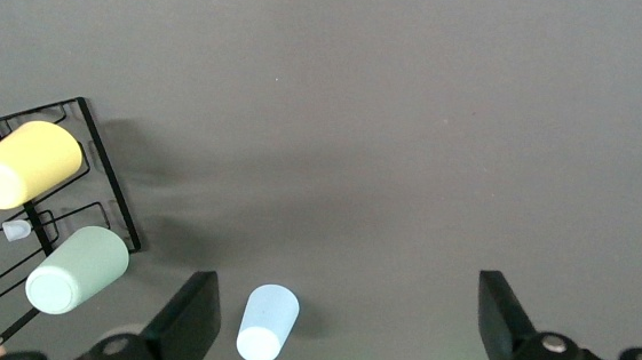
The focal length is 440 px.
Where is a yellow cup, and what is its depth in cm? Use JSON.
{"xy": [39, 154], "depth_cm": 47.6}
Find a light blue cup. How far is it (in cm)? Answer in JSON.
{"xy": [272, 306], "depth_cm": 60.6}
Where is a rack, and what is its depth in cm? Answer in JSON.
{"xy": [60, 212], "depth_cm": 62.2}
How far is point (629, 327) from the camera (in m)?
0.650
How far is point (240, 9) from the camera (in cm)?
54.3
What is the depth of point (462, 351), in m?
0.668
